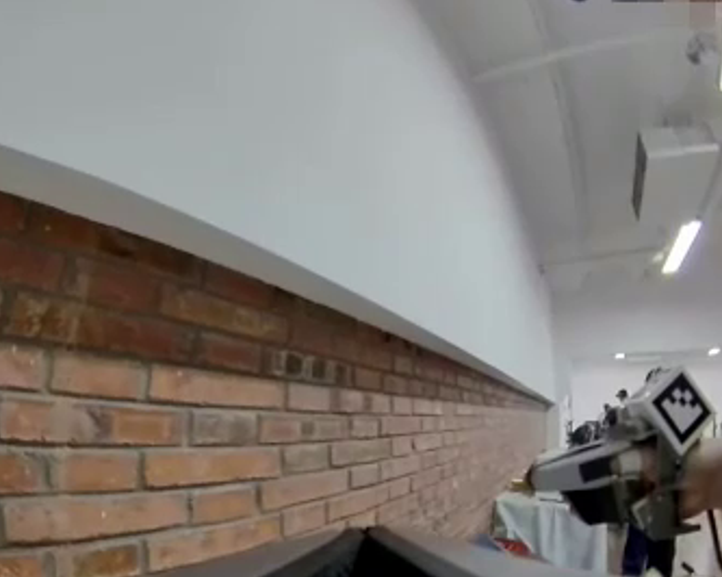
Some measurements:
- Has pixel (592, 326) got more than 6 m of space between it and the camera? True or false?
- false
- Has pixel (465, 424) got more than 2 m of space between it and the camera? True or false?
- false
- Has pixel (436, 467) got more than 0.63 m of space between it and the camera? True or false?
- true
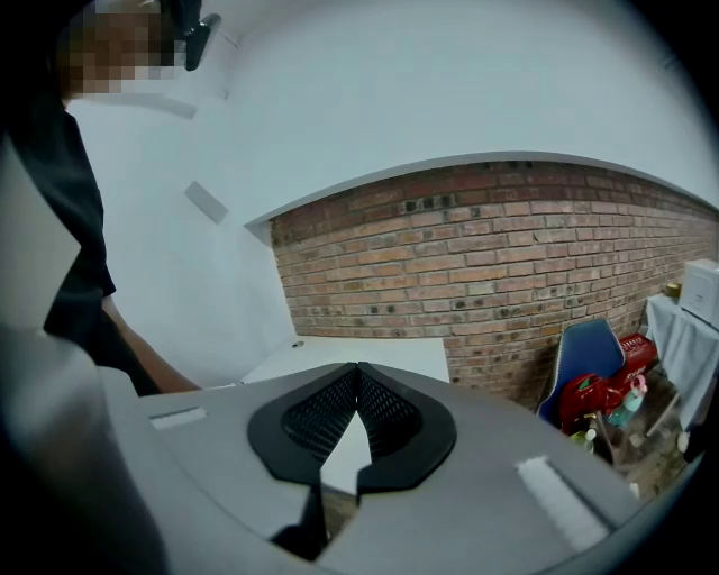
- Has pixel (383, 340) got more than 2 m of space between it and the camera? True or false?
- false
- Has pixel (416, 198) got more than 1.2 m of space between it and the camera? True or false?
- false
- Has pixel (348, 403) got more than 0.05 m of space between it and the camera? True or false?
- true
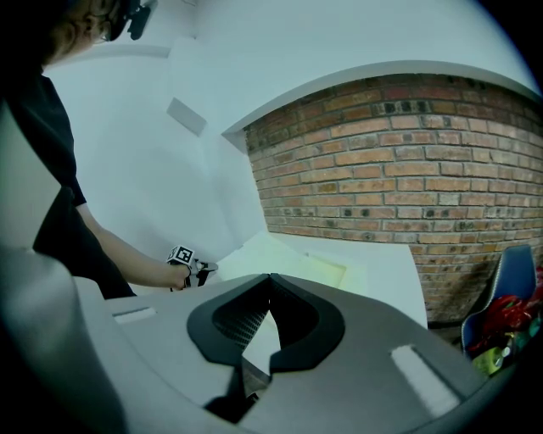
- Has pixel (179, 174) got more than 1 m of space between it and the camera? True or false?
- false
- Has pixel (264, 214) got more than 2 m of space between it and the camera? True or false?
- false
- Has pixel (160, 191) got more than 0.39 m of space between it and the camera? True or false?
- true
